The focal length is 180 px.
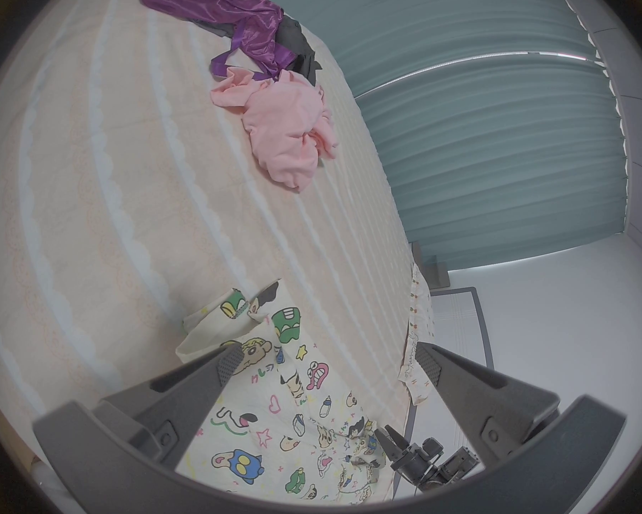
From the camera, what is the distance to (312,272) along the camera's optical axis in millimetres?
292

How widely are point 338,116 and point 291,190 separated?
49.7cm

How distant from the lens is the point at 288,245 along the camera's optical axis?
0.850 ft

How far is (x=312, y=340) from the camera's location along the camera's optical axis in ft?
0.854

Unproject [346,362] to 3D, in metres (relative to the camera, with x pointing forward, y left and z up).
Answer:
(0.319, -0.047, -0.200)

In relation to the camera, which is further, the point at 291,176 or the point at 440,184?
the point at 440,184

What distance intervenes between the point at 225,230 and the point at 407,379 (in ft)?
2.497

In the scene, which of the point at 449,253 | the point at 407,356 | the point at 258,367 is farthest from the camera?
the point at 449,253

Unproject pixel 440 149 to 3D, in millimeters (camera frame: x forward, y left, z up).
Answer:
(1043, -842, 768)

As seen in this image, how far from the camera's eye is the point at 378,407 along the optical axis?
411 millimetres

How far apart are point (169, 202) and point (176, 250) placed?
0.148 feet

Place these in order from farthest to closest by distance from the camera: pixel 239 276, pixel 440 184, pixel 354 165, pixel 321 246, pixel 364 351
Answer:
pixel 440 184
pixel 354 165
pixel 364 351
pixel 321 246
pixel 239 276

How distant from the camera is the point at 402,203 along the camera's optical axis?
1388 millimetres

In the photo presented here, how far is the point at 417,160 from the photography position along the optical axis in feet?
3.797

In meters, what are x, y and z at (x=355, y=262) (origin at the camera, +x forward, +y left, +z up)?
(0.433, -0.082, -0.013)

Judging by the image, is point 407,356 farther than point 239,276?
Yes

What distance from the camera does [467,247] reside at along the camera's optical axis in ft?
4.409

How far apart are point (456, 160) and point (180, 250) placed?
5.140 ft

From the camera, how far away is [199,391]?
0.054m

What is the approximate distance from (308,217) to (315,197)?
0.178 ft

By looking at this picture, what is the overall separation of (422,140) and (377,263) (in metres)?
1.117

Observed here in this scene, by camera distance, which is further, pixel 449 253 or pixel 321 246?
pixel 449 253

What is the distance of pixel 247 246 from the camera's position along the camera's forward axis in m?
0.204
